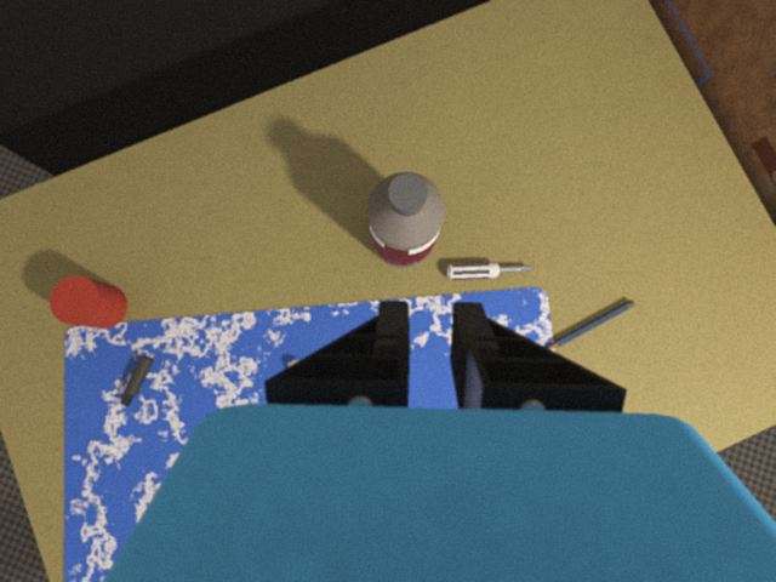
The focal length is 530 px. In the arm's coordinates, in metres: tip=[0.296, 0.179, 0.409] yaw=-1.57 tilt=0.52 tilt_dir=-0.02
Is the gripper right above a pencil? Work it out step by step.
Pencil: at (592, 324)
Where the gripper would land: (401, 357)
Error right in the image ≈ 0.185 m
Error up in the image ≈ 0.036 m
Image right, in the arm's axes = (cos(yaw), sin(yaw)) = (cos(-1.57), sin(-1.57)) = (0.001, -1.000)
Image up, in the arm's axes = (-sin(yaw), cos(yaw)) = (1.000, 0.001)
Move = error right × image right + error up × image up = 0.185 × (0.001, -1.000) + 0.036 × (1.000, 0.001) = (0.036, -0.185) m
Goal = tip + move = (0.296, 0.179) + (0.036, -0.185) = (0.332, -0.006) m
Distance to move = √(0.036² + (-0.185)²) = 0.188 m
Lined up (within 0.02 m)? 0.188 ≥ 0.02, so no
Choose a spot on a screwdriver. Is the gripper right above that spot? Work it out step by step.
Screwdriver: at (480, 270)
Where the gripper would land: (401, 357)
Error right in the image ≈ 0.075 m
Error up in the image ≈ 0.085 m
Image right, in the arm's axes = (cos(yaw), sin(yaw)) = (cos(-1.57), sin(-1.57)) = (0.001, -1.000)
Image up, in the arm's axes = (-sin(yaw), cos(yaw)) = (1.000, 0.001)
Move = error right × image right + error up × image up = 0.075 × (0.001, -1.000) + 0.085 × (1.000, 0.001) = (0.085, -0.075) m
Goal = tip + move = (0.296, 0.179) + (0.085, -0.075) = (0.381, 0.104) m
Distance to move = √(0.085² + (-0.075)²) = 0.113 m
Lined up (within 0.02 m)? 0.113 ≥ 0.02, so no
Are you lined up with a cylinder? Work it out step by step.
Cylinder: at (87, 302)
Where the gripper would land: (401, 357)
Error right in the image ≈ -0.283 m
Error up in the image ≈ 0.041 m
Image right, in the arm's axes = (cos(yaw), sin(yaw)) = (cos(-1.57), sin(-1.57)) = (0.001, -1.000)
Image up, in the arm's axes = (-sin(yaw), cos(yaw)) = (1.000, 0.001)
Move = error right × image right + error up × image up = -0.283 × (0.001, -1.000) + 0.041 × (1.000, 0.001) = (0.041, 0.283) m
Goal = tip + move = (0.296, 0.179) + (0.041, 0.283) = (0.337, 0.462) m
Distance to move = √(0.041² + 0.283²) = 0.286 m
Lined up (within 0.02 m)? 0.286 ≥ 0.02, so no
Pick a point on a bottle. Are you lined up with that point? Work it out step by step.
Bottle: at (405, 218)
Where the gripper would land: (401, 357)
Error right in the image ≈ -0.002 m
Error up in the image ≈ 0.106 m
Image right, in the arm's axes = (cos(yaw), sin(yaw)) = (cos(-1.57), sin(-1.57)) = (0.001, -1.000)
Image up, in the arm's axes = (-sin(yaw), cos(yaw)) = (1.000, 0.001)
Move = error right × image right + error up × image up = -0.002 × (0.001, -1.000) + 0.106 × (1.000, 0.001) = (0.106, 0.002) m
Goal = tip + move = (0.296, 0.179) + (0.106, 0.002) = (0.402, 0.181) m
Distance to move = √(0.106² + 0.002²) = 0.106 m
Lined up (within 0.02 m)? 0.106 ≥ 0.02, so no
